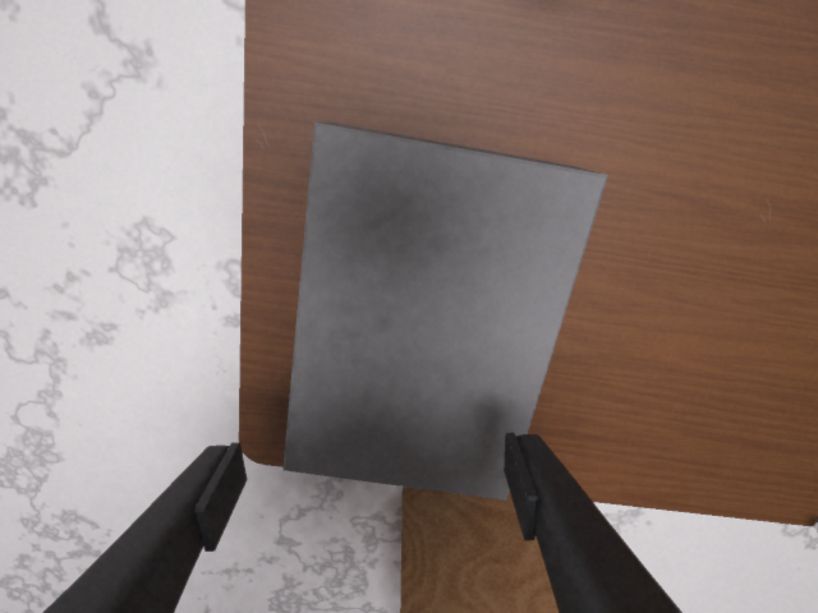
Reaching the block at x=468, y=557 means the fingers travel 2.7cm to the right, 5.8cm down and 2.4cm forward.
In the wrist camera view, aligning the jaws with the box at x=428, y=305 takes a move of 1.4cm to the right and 2.7cm up.
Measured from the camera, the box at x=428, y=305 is 12.6cm away.
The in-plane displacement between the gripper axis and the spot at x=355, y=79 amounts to 0.6cm to the left and 8.4cm up.
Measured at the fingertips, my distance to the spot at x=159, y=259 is 9.6cm.
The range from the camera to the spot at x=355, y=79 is 13.1cm.
